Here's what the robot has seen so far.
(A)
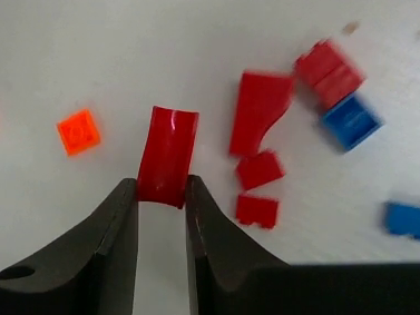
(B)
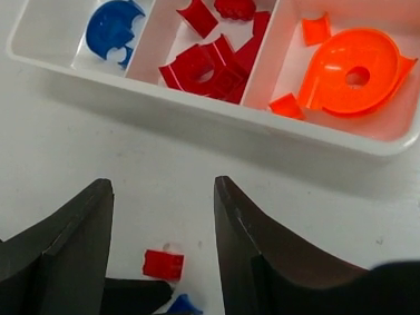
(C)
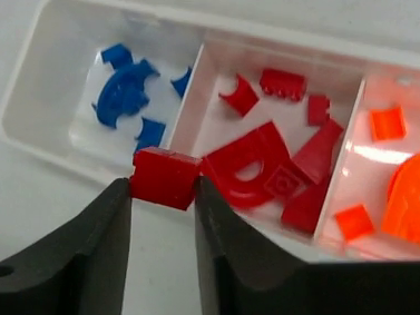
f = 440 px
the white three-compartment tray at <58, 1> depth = 255 millimeters
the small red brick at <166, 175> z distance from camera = 143 millimeters
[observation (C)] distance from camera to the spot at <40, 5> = 254 millimeters
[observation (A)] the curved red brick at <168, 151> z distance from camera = 150 millimeters
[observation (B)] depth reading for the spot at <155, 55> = 304 millimeters
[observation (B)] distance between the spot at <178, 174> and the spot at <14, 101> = 188 millimeters
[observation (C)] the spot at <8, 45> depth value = 334 millimeters
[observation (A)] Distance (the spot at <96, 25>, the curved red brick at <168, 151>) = 82 millimeters
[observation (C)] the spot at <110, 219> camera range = 104 millimeters
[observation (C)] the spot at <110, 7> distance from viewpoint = 241 millimeters
